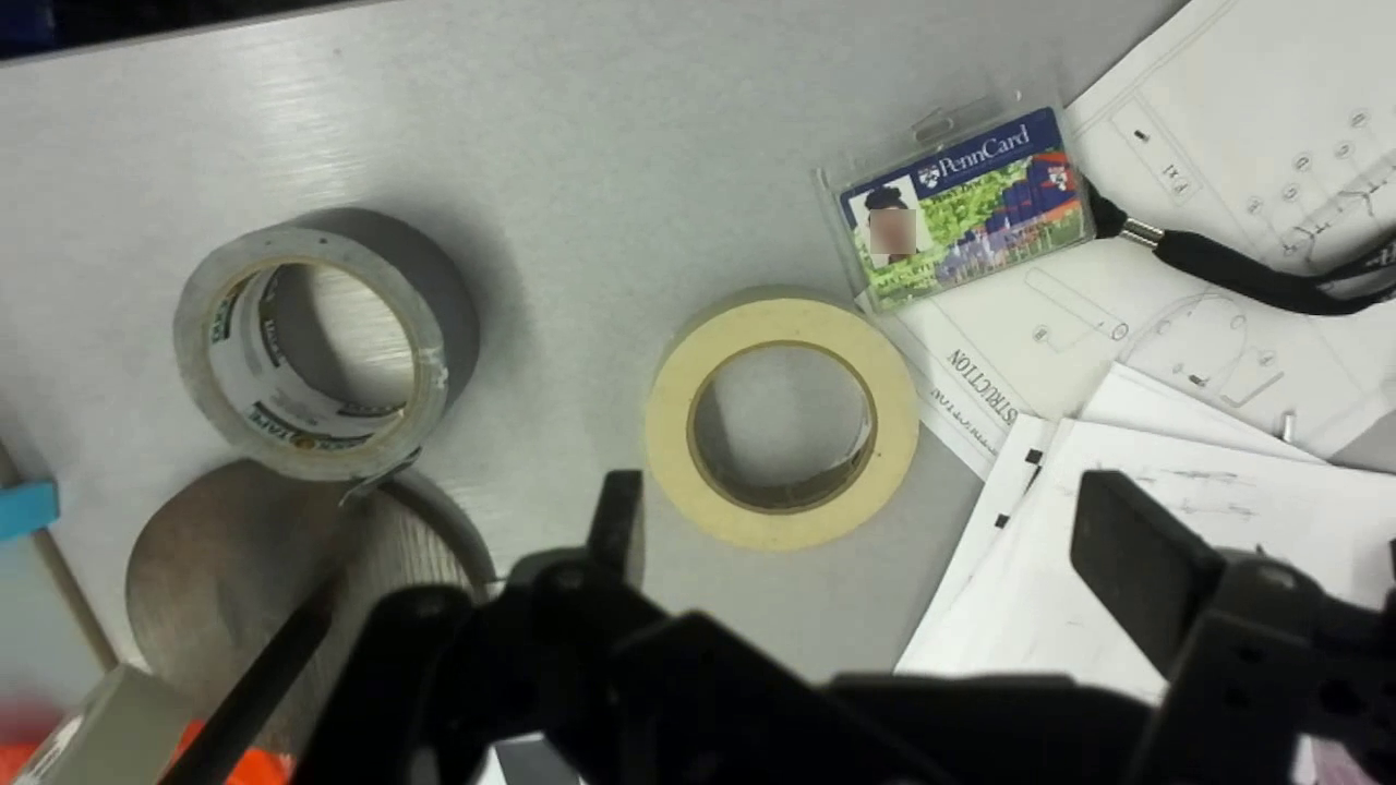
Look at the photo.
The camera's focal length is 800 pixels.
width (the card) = 5.6 centimeters.
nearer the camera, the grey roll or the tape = The grey roll.
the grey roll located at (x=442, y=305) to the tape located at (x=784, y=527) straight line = 17.6 centimeters.
